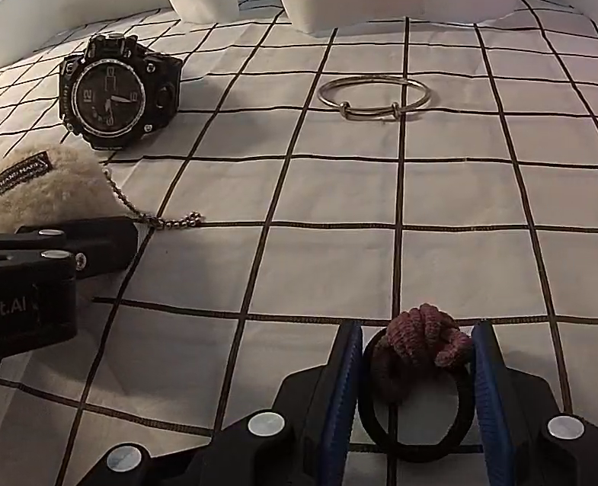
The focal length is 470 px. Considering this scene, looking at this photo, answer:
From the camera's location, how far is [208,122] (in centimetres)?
22.7

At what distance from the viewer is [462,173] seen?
17.4 centimetres

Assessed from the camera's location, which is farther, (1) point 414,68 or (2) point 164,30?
(2) point 164,30

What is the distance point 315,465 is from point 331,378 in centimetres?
2.4

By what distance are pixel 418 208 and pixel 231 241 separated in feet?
0.224

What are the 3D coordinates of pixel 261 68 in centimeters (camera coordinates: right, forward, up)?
(-2.5, 26.0, 10.0)

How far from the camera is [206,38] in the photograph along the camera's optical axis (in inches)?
12.14

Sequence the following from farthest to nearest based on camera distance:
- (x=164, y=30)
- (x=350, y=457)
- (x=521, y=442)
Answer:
(x=164, y=30)
(x=350, y=457)
(x=521, y=442)

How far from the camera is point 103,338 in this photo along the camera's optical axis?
146 mm

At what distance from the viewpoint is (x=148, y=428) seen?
122mm

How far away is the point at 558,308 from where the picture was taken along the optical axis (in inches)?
4.95

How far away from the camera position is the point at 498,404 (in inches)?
3.08

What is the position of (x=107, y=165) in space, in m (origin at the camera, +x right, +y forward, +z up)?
(-0.096, 0.215, 0.036)

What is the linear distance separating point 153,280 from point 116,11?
1.211 ft

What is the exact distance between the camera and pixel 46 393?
0.439ft

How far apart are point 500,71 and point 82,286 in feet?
0.749

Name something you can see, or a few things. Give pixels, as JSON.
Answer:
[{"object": "hair tie", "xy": [423, 332]}]

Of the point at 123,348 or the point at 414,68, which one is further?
the point at 414,68
